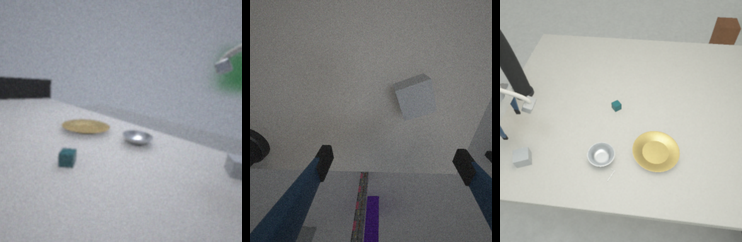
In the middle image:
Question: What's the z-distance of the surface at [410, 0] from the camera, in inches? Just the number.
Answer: 7.5

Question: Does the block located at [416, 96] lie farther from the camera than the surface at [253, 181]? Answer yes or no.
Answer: no

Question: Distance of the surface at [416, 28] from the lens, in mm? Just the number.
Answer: 205

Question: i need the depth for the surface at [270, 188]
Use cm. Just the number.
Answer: 198.4

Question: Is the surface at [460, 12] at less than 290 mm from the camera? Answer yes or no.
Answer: yes

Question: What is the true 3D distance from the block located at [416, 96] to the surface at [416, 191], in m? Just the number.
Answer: 2.038

